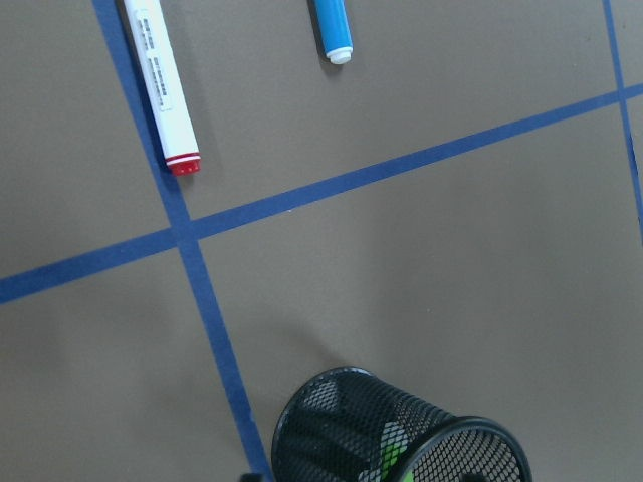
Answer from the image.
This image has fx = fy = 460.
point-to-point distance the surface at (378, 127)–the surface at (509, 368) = 0.201 m
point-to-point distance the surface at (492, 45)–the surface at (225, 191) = 0.222 m
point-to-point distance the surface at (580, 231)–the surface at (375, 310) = 0.208 m
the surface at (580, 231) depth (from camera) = 0.376 m
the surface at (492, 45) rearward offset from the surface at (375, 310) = 0.045 m
